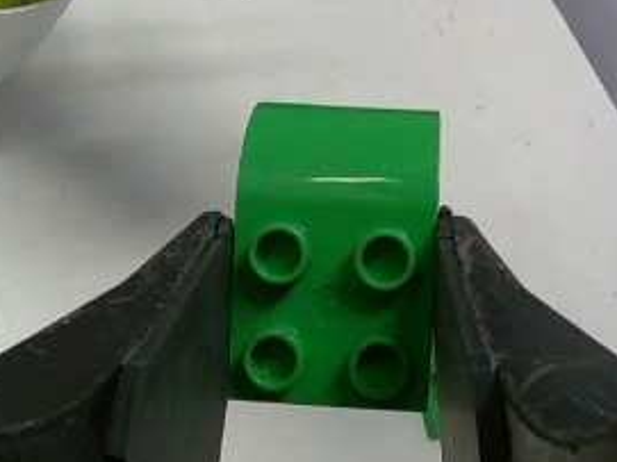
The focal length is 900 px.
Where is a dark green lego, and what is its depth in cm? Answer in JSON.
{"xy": [335, 208], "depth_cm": 13.6}
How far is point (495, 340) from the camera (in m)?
0.091
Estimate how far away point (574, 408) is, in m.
0.071
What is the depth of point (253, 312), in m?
0.137
